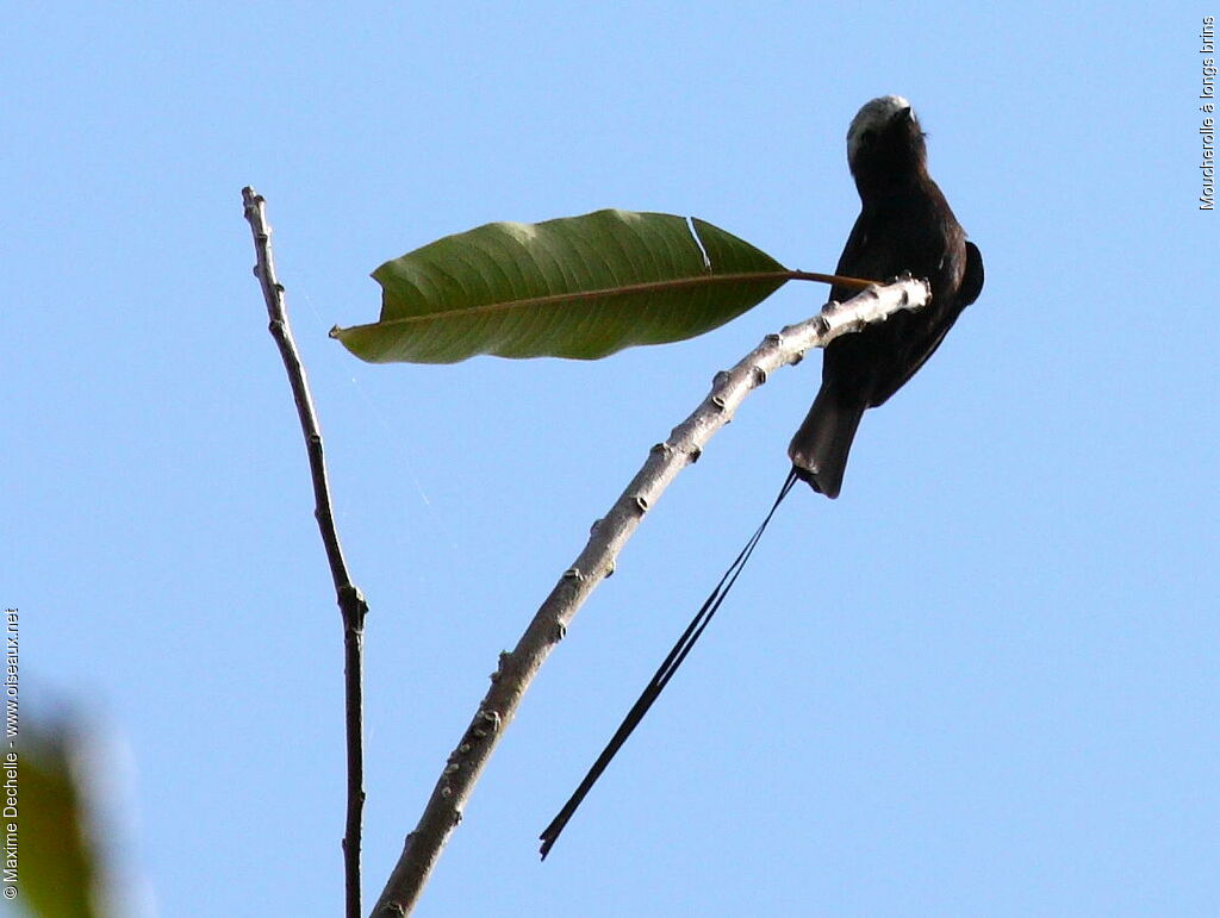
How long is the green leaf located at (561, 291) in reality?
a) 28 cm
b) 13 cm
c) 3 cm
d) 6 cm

b

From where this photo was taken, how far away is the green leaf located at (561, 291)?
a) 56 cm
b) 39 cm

a

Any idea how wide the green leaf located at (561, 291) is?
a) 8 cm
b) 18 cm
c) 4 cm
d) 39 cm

c

